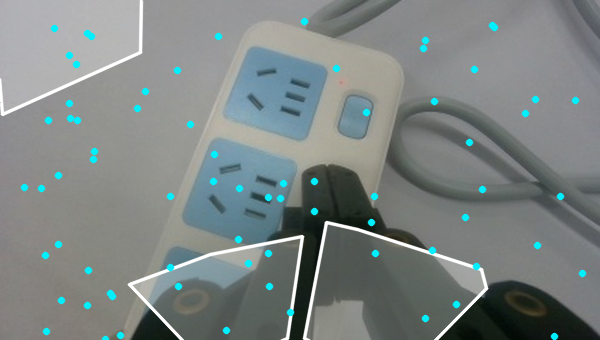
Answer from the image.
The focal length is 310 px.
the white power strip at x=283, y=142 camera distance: 118 millimeters
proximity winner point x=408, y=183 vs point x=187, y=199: point x=187, y=199
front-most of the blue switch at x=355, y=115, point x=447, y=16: the blue switch at x=355, y=115
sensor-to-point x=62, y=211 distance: 138 millimeters
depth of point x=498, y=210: 144 millimeters
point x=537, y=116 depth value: 156 millimeters
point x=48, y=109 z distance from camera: 148 millimeters
